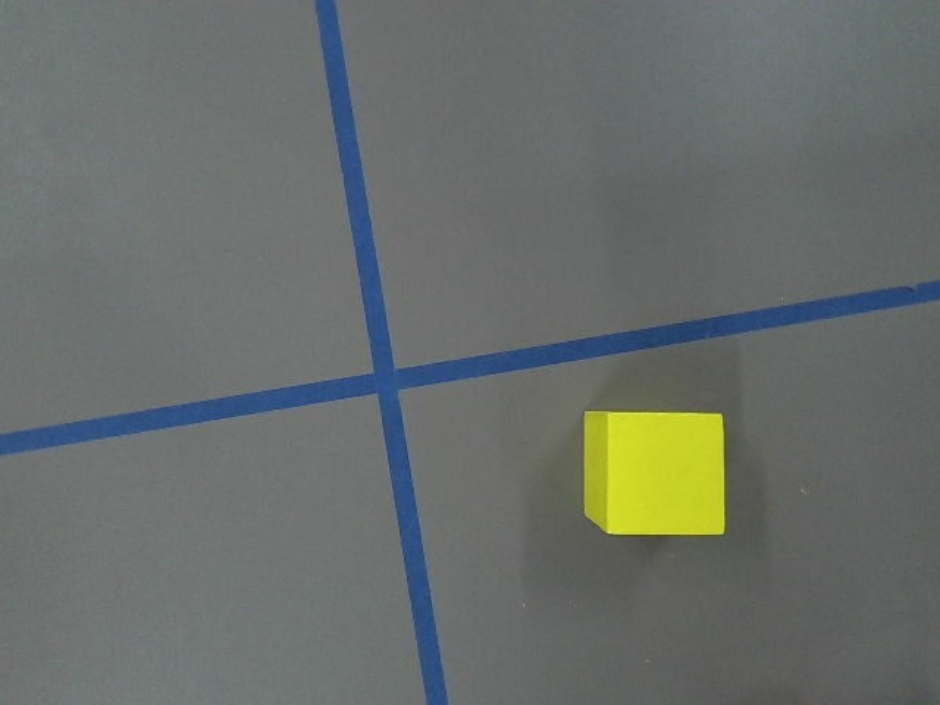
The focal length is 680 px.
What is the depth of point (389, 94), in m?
0.334
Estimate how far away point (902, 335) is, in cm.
34.1
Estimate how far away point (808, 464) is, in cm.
33.7
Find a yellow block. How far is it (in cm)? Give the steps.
Location: (654, 466)
Opposite edges: (585, 472), (723, 472)
Size in pixels = 723 - 585 = 138 px
Real size ≈ 6.0 cm
Distance from the camera = focal length · real size / size in pixels = 680 · 6.0 / 138 = 29.6 cm
